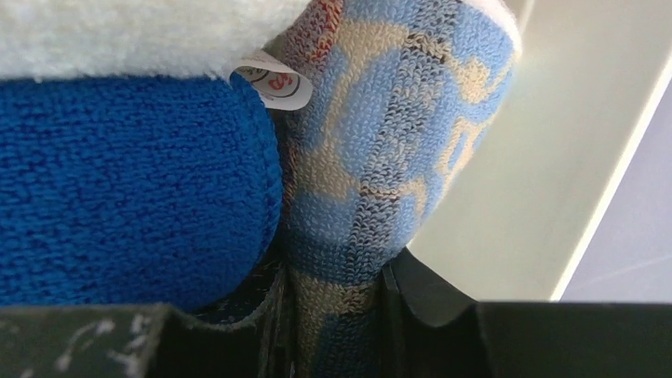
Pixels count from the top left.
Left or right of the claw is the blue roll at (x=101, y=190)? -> left
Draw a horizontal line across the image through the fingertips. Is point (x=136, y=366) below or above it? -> below
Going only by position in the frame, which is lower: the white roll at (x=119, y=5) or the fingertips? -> the fingertips
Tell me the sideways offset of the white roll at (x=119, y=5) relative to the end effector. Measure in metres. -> 0.024 metres left
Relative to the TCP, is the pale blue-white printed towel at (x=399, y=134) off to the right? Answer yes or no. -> yes
